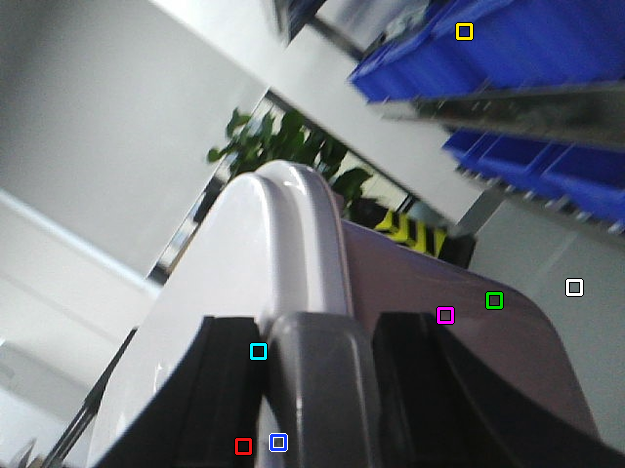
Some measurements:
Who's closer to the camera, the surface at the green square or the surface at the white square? the surface at the green square
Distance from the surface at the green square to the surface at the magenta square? 80 mm
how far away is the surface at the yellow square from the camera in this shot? 850 mm
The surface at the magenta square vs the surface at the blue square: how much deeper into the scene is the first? 93 mm
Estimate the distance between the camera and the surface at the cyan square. 107 mm
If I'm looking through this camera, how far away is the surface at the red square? 79 mm
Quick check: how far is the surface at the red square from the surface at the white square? 1759 mm
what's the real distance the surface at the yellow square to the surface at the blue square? 874 mm
